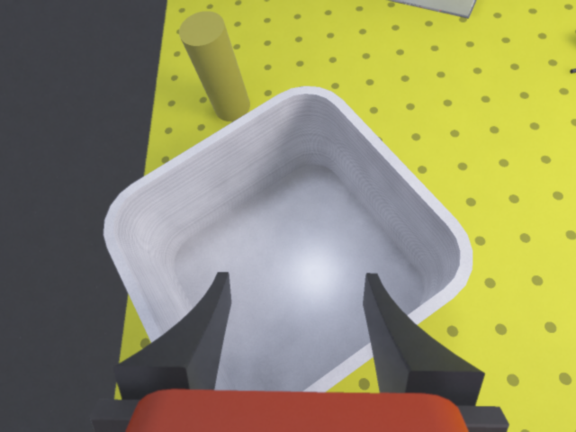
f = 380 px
**What's the depth of point [488, 100] in this frame? Answer in a sentence.**
The distance from the camera to point [488, 100] is 0.299 m.

**What's the straight distance from point [488, 100] over to the cylinder at [215, 64]? Answer in a sentence.**
The cylinder at [215, 64] lies at a distance from point [488, 100] of about 0.212 m.

**What's the distance to the bin at [286, 240] from the camera position? Answer in a sentence.**
The z-distance from the camera to the bin at [286, 240] is 0.272 m.

**Does the cylinder at [215, 64] fall at a range of less than 0.6 m from the camera?**
Yes.

**how far is the bin at [286, 240] from point [292, 147] in real life
Answer in a sentence.**
The Euclidean distance from point [292, 147] to the bin at [286, 240] measures 0.067 m.

